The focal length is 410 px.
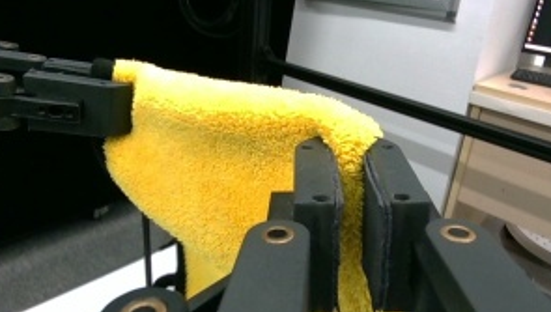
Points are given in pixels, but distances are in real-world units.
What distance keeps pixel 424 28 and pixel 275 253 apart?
137.2 centimetres

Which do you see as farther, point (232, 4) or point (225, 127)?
point (232, 4)

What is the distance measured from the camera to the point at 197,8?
1425mm

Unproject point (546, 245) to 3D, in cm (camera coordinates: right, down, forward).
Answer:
(107.3, 35.7, 152.6)

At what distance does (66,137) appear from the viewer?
4.999 ft

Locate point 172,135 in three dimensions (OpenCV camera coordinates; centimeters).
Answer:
(-4.2, -0.9, 17.2)

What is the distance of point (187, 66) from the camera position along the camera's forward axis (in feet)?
4.985

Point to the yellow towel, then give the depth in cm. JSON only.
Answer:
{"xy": [215, 152], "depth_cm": 16.0}

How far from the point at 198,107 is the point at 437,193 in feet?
4.599

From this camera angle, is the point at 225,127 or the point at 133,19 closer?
the point at 225,127

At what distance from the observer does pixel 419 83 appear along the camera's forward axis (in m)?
1.336

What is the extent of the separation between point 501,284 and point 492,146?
54.60 inches

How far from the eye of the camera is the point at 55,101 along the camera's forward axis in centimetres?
17.0

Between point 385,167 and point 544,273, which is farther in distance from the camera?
point 544,273

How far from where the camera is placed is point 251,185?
153 millimetres

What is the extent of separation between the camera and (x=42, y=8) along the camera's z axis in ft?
3.734

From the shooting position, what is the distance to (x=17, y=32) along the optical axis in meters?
1.122

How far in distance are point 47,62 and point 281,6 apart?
4.676 feet
